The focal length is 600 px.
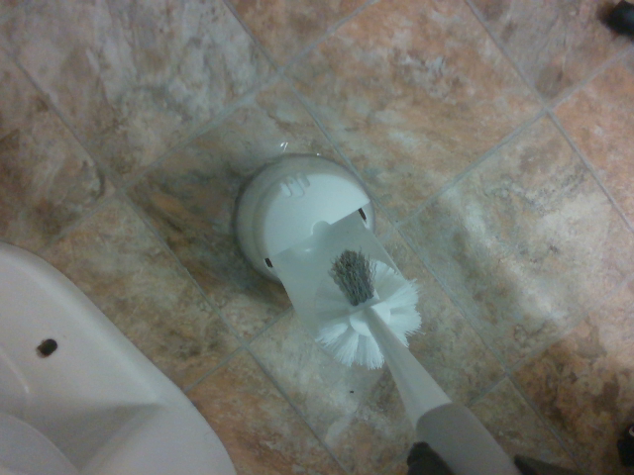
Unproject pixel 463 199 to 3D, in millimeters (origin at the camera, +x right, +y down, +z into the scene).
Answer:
(149, -32, 620)

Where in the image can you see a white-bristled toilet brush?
[367, 309]

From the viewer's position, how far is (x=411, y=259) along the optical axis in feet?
2.034

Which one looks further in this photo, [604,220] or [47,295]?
[604,220]

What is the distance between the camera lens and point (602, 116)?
0.630 metres

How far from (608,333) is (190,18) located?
54.0 cm

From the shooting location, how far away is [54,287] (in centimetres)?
57.7

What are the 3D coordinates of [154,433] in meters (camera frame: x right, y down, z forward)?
(-0.148, 0.184, 0.547)

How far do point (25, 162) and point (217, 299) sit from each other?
0.740 feet

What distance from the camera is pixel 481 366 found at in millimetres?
635

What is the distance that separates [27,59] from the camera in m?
0.578

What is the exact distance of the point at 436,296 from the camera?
62.5 centimetres

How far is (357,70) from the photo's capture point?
0.606 metres

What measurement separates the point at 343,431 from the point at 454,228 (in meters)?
0.240

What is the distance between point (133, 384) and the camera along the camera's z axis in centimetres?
58.5

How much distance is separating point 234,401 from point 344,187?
0.287 meters

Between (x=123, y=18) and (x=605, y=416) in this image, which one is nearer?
(x=123, y=18)
